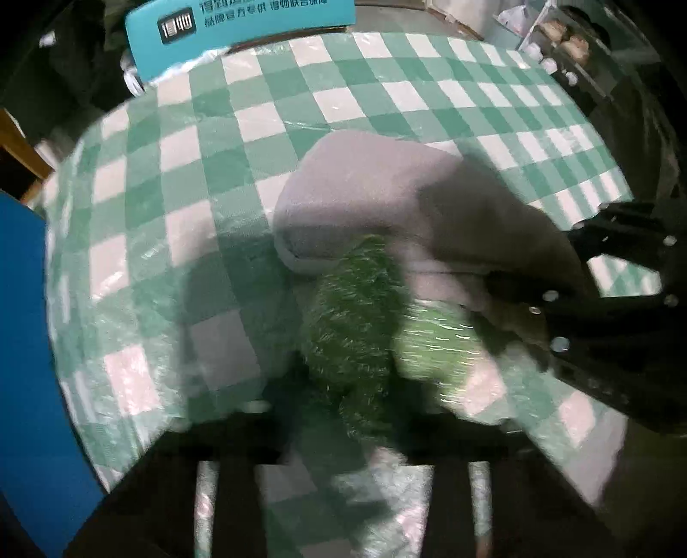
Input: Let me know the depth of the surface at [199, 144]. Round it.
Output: The camera is 14 centimeters from the surface at [199, 144].
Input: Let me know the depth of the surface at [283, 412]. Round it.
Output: The camera is 7 centimeters from the surface at [283, 412].
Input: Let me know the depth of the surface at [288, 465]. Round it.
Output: The camera is 11 centimeters from the surface at [288, 465].
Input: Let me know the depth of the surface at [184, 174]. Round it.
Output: The camera is 14 centimeters from the surface at [184, 174].
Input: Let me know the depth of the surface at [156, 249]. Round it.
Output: The camera is 13 centimeters from the surface at [156, 249].
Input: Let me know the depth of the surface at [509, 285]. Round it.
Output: The camera is 11 centimeters from the surface at [509, 285].
